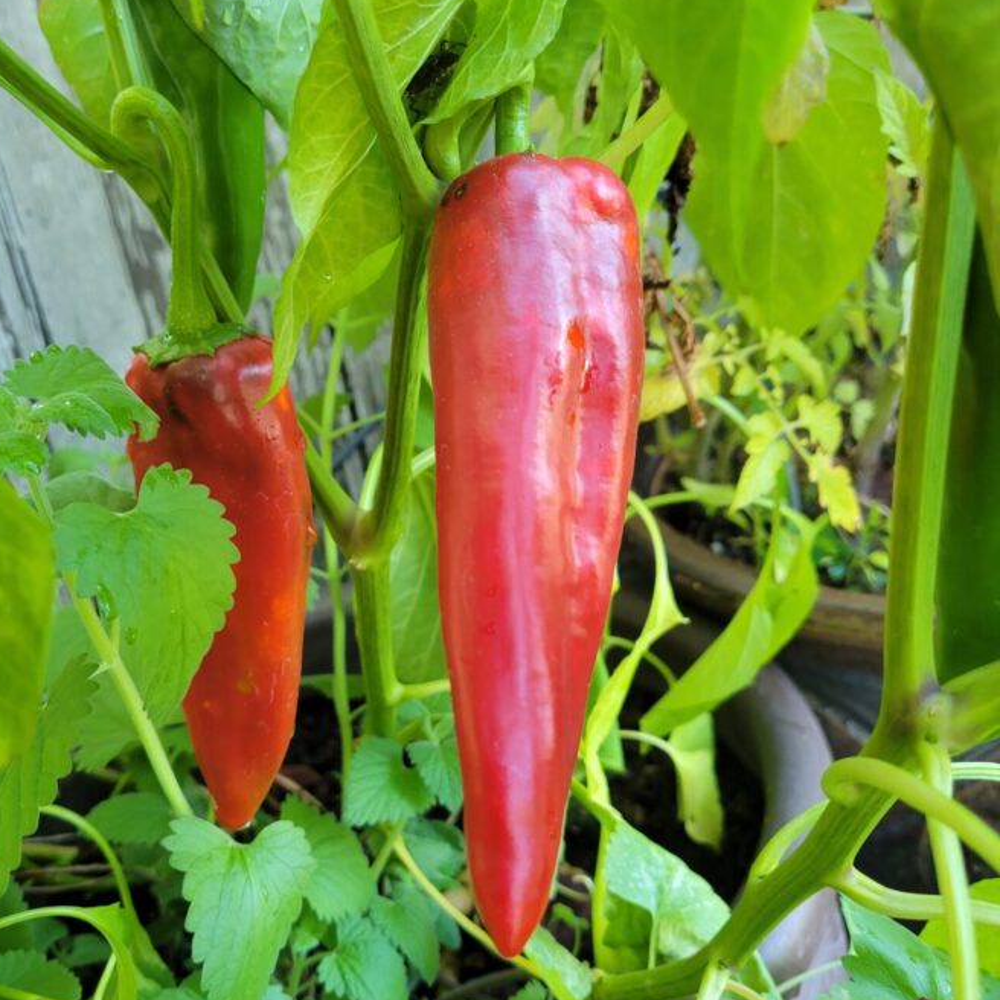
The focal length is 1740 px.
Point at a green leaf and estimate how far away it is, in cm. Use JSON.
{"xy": [349, 144], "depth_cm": 32.6}
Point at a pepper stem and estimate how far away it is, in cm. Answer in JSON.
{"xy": [182, 209], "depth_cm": 36.0}
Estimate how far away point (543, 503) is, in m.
0.31
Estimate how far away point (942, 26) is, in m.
0.23
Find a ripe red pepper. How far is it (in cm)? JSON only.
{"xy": [529, 493], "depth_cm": 31.0}
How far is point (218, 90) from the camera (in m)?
0.39
